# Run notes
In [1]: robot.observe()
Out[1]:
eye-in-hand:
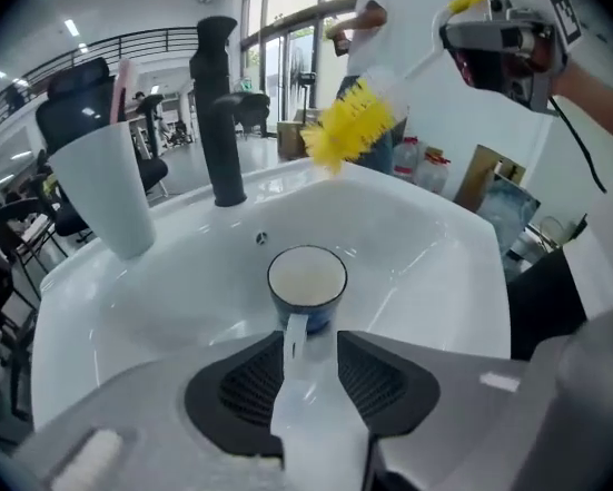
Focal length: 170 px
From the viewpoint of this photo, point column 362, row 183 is 30.4 cm away.
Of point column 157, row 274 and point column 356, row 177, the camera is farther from point column 356, row 177.
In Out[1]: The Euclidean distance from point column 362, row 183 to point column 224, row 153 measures 24.3 cm.
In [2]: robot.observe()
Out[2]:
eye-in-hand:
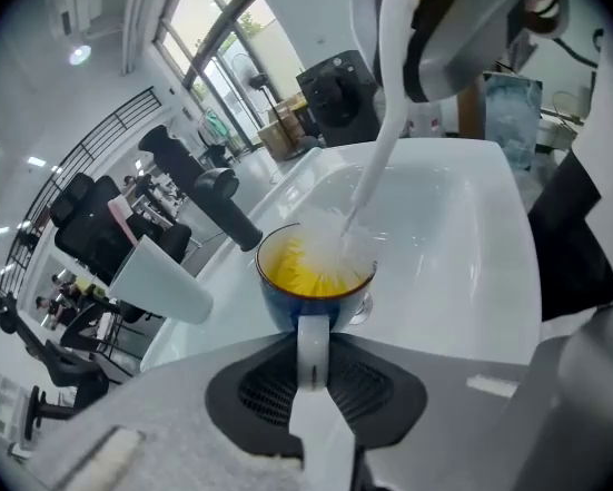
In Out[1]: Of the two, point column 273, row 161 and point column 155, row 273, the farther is point column 273, row 161.
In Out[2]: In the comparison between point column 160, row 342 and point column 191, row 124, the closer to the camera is point column 160, row 342.
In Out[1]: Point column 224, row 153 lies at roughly 17.1 cm from the camera.
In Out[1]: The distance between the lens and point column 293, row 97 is 265.8 cm.
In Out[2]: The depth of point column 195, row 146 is 365.9 cm.
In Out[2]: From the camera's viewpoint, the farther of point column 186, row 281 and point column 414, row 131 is point column 414, row 131.
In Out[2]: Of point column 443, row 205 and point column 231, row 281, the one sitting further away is point column 231, row 281.
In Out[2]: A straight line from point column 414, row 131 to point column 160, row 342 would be 188.0 cm long.
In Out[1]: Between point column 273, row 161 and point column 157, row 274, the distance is 238.4 cm.
